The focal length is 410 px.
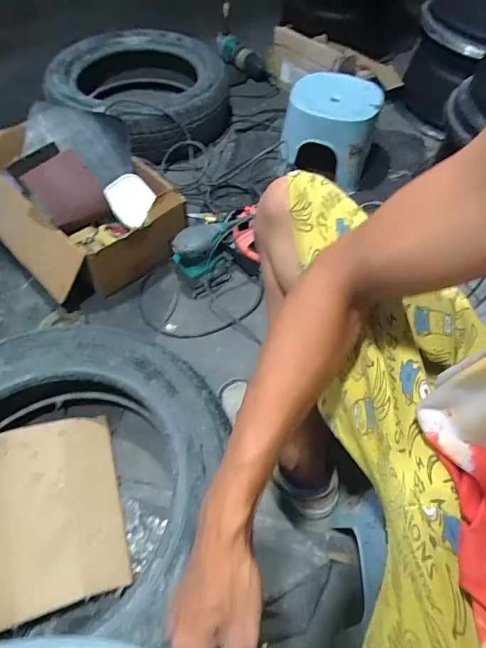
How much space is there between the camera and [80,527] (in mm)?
617

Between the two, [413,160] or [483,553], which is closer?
[483,553]

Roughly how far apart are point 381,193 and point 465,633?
3.588 feet

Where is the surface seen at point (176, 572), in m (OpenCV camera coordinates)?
(-0.081, 0.303, 0.495)

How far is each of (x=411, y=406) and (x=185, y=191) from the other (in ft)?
2.950

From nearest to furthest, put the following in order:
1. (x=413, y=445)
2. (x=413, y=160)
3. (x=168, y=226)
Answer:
(x=413, y=445) → (x=168, y=226) → (x=413, y=160)

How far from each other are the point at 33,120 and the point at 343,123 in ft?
2.463

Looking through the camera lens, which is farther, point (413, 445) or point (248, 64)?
point (248, 64)

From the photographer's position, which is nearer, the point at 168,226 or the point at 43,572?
the point at 43,572

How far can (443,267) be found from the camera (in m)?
0.264

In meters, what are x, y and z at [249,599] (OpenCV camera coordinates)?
(0.005, 0.209, 0.308)

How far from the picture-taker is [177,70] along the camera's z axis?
4.405ft

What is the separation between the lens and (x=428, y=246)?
0.261m

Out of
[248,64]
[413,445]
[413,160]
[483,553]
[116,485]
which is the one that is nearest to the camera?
[483,553]

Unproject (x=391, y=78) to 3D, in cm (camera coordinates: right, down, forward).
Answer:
(50.7, -84.1, 139.1)

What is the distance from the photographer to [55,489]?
63.6 centimetres

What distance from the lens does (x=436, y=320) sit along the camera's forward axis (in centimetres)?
41.4

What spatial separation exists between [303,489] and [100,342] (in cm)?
39.6

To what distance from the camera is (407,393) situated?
1.170 ft

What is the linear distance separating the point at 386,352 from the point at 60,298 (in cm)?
67.2

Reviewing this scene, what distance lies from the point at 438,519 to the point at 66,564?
514mm

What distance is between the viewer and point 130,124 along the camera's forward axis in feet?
3.388

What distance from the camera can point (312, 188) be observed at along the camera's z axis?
1.463 ft
